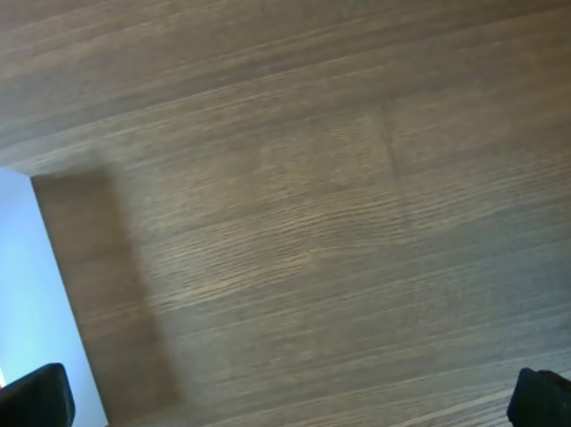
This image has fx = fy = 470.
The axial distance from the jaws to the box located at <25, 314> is 0.15 m.
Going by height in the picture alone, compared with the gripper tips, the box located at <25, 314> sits higher.
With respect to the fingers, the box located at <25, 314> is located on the left.
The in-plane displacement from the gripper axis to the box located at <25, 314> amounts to 0.17 m left and 0.10 m down.
